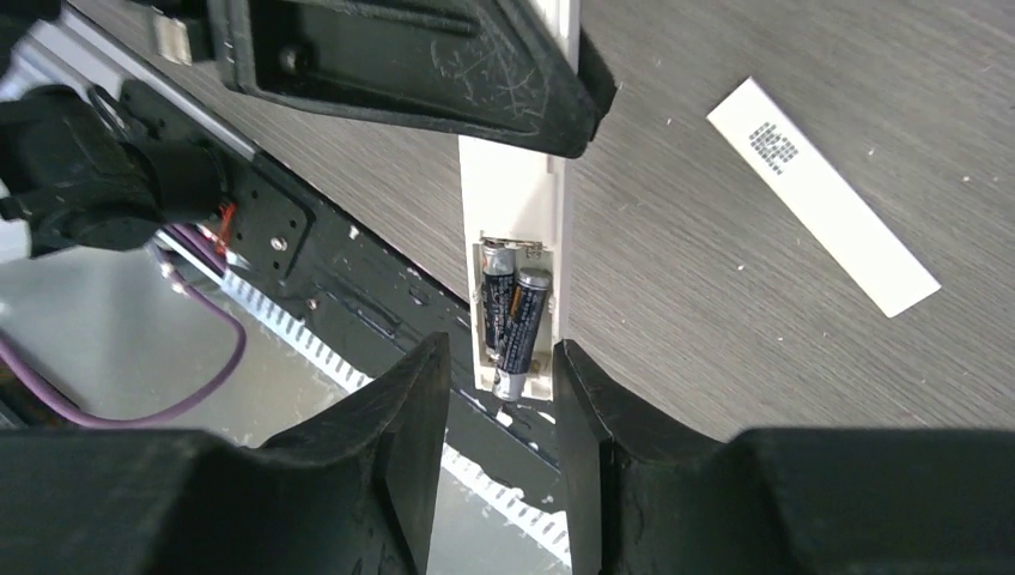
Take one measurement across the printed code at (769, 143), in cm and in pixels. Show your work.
Actual size ≈ 2.5 cm
Opposite edges: (756, 129), (787, 162)
Size in pixels = √((787 - 756)² + (162 - 129)²) = 45 px
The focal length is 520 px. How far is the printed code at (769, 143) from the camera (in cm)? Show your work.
Distance from the camera = focal length × actual size / size in pixels = 520 × 2.5 / 45 = 28.9 cm
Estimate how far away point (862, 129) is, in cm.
26.7
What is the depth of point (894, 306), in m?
0.28
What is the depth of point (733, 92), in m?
0.28
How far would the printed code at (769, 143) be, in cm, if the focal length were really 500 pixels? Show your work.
Distance from the camera = focal length × actual size / size in pixels = 500 × 2.5 / 45 = 27.8 cm
